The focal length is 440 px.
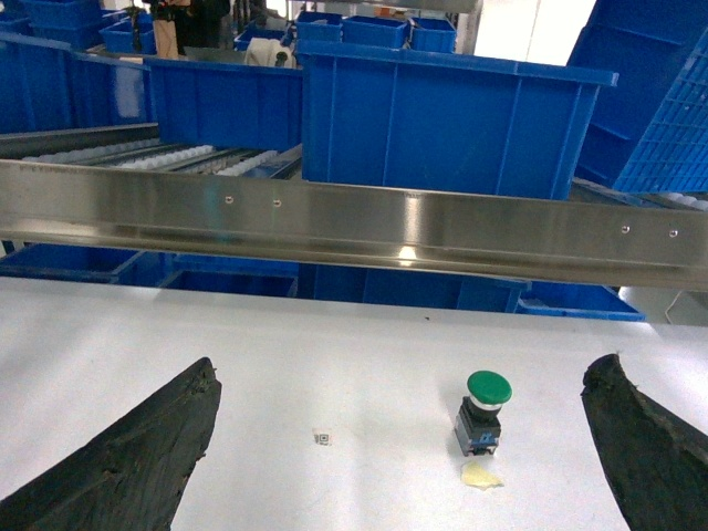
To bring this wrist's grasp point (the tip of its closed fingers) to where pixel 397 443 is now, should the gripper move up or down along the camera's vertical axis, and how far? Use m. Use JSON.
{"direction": "down", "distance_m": 0.135}

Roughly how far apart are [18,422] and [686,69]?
91.3 centimetres

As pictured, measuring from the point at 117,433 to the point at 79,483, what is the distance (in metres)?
0.011

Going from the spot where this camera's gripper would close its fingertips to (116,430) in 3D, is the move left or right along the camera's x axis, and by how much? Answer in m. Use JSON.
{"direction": "left", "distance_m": 0.051}

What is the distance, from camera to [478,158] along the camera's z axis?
506mm

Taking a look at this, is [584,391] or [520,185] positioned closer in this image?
[584,391]

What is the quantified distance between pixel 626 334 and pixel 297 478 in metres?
0.476

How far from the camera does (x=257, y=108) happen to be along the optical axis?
939mm

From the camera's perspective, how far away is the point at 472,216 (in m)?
0.504

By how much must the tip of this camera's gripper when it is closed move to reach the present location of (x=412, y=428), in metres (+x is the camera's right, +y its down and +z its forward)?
(0.039, 0.127, 0.328)

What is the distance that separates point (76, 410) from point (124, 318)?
0.152 metres

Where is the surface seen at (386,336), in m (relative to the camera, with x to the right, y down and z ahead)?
(0.031, 0.078, 0.552)

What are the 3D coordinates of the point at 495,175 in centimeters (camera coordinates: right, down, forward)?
(15.4, -11.5, 51.4)

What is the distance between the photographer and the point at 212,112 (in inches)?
37.19

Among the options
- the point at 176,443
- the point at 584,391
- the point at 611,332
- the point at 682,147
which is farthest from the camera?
the point at 682,147

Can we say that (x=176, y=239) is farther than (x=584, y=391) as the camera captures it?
Yes

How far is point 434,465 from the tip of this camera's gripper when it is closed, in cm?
33.2

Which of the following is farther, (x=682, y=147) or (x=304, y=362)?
(x=682, y=147)

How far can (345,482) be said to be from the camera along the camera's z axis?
376 mm

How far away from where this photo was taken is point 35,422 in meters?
0.412

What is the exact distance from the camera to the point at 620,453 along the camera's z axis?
8.5cm

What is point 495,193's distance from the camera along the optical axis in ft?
1.707

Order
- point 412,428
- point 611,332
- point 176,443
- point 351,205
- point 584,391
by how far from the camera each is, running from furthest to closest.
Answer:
point 611,332, point 351,205, point 412,428, point 584,391, point 176,443

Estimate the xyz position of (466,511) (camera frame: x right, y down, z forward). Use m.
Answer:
(0.085, 0.193, 0.359)

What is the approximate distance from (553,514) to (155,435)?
0.382 meters

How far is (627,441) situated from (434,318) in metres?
0.509

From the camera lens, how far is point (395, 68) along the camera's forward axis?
0.468 m
